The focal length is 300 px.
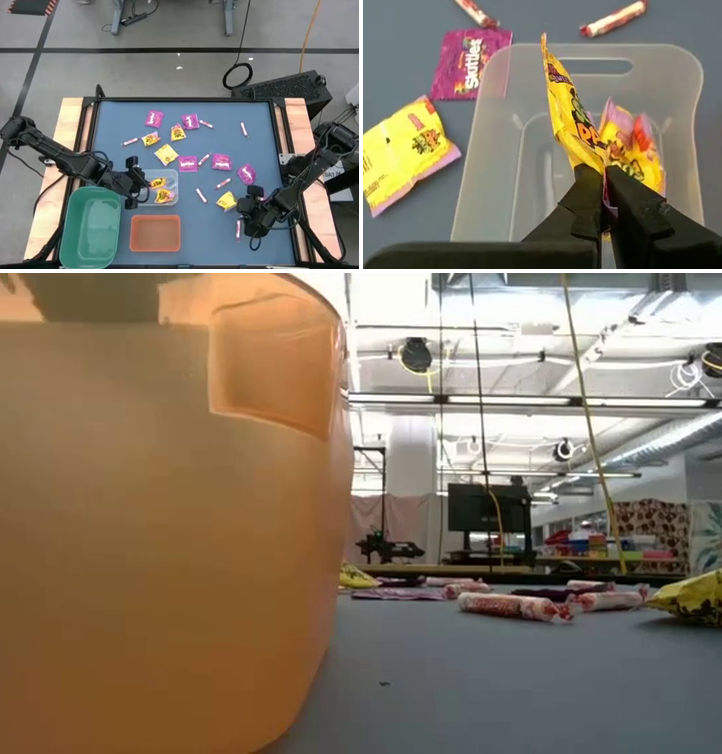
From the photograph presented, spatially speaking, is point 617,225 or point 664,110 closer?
point 617,225

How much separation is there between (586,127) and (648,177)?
0.11 m

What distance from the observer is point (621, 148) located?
206 millimetres

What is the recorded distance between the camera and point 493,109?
0.21 meters

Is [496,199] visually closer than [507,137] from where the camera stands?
Yes

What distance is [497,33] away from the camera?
1.012 feet

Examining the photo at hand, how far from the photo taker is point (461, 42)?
1.016 feet

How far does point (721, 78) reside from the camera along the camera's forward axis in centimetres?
25.6

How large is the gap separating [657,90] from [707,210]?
0.10 metres

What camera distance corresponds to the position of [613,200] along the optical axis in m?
0.08

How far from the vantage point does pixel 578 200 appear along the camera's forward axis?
0.249ft

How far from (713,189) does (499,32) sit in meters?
0.25

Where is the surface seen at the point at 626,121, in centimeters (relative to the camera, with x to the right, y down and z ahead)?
(6.2, -0.9, 21.2)

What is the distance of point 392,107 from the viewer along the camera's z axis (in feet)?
0.96

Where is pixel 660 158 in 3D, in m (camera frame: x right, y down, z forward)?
(0.094, 0.019, 0.228)

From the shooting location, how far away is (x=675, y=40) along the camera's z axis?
0.28 m

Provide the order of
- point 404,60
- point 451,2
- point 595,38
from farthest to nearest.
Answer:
1. point 451,2
2. point 404,60
3. point 595,38

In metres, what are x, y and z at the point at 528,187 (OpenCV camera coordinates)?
(-0.011, 0.043, 0.243)

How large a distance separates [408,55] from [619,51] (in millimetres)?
226

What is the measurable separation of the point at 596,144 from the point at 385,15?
0.33 metres

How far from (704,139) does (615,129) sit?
3.50 inches

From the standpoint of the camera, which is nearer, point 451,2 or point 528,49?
point 528,49

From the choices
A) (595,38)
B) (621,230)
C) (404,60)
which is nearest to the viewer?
(621,230)
